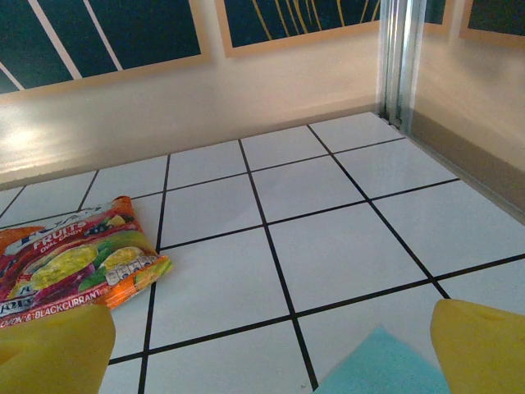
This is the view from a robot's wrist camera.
Sideways and up-down adjustment to point the claw at the light teal paper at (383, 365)?
A: left by 67 millimeters / down by 93 millimeters
B: right by 67 millimeters / up by 93 millimeters
C: left by 67 millimeters / up by 93 millimeters
D: right by 67 millimeters / down by 93 millimeters
D: right by 67 millimeters / down by 93 millimeters
Tell me whether the jaws would still fall short of the light teal paper once pushed 78 millimeters along their axis.
A: Yes
B: No
B: No
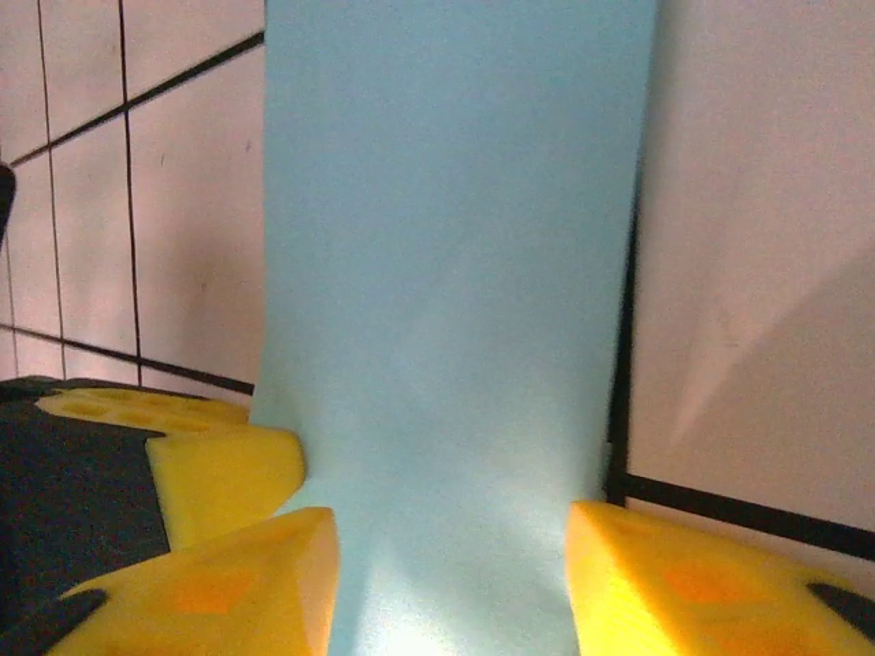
Sideways and up-down adjustment to point the claw at the teal paper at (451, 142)?
A: right by 1 millimeter / down by 58 millimeters
B: right by 1 millimeter / up by 58 millimeters
B: right by 1 millimeter / up by 58 millimeters
Tell me whether the jaws would still fall short of the teal paper once pushed 70 millimeters along their axis.
A: Yes
B: No
B: No
